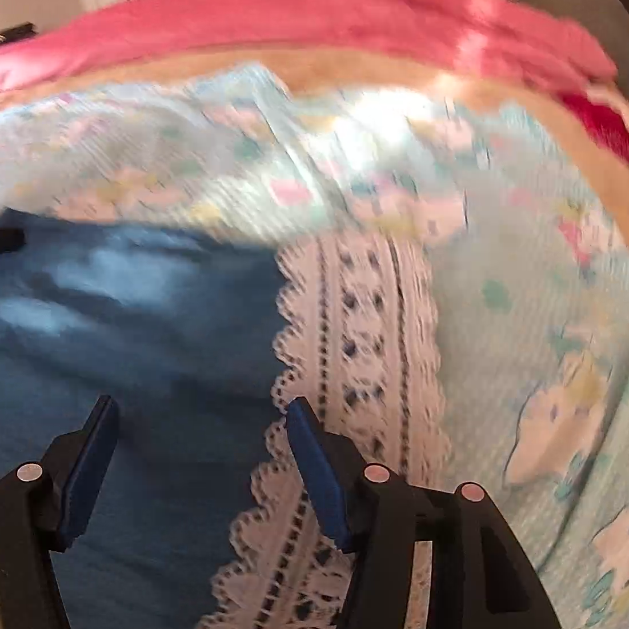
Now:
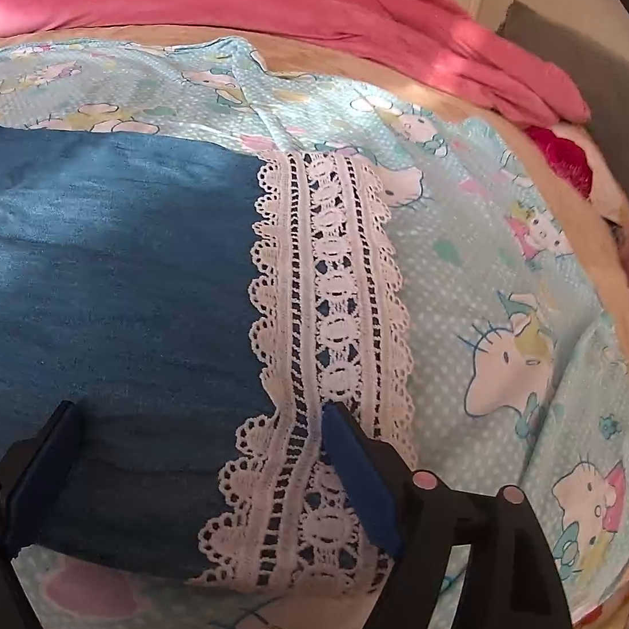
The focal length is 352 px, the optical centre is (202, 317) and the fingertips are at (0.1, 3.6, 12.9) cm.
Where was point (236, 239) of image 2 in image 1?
[268, 328]
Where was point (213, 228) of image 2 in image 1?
[241, 322]
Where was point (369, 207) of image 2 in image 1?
[408, 265]
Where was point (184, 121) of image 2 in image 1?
[212, 176]
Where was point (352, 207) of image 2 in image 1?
[388, 273]
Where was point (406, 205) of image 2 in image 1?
[450, 243]
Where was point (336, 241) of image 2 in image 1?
[368, 312]
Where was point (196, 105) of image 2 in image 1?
[223, 153]
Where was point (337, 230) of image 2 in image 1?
[371, 293]
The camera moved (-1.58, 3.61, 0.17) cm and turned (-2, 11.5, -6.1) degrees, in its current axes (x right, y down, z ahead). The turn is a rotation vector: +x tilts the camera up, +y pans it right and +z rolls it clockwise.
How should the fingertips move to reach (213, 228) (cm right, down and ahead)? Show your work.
Same point in image 1: (241, 322)
Lens distortion: small
Corrected for the turn = (241, 322) rotated by (2, -11.5, 6.1) degrees = (170, 310)
Shift in y = 310 − 228 = 82 px
Pixels from centre = 310 − 317 = -7 px
Depth = (focal length × move down − pixels from centre × move ahead) / shift = (352 × 3.61 − (-7) × 0.17) / 82 = (1270.72 − (-1.19)) / 82 = 1271.91 / 82 = 15.5 cm
Right of the camera = (x − centre x) × depth / focal length = (213 − 202) × 15.5 / 352 = 0.5 cm
Down from the camera = (y − centre y) × depth / focal length = (228 − 317) × 15.5 / 352 = -3.9 cm
From the fingertips = (right, down, depth) − fingertips = (0.5, -3.9, 15.5) − (0.1, 3.6, 12.9) = (0.4, -7.5, 2.6) cm
Between the fingers? no
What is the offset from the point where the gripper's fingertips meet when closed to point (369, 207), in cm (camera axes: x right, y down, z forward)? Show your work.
Same point in image 1: (408, 265)
Lens distortion: too large to triangulate
Depth ≈ 14.7 cm
Right of the camera ≈ 7.9 cm
Down from the camera ≈ -5.2 cm
From the fingertips = (right, down, depth) − fingertips = (7.9, -5.2, 14.7) − (0.1, 3.6, 12.9) = (7.8, -8.8, 1.8) cm
Between the fingers? no
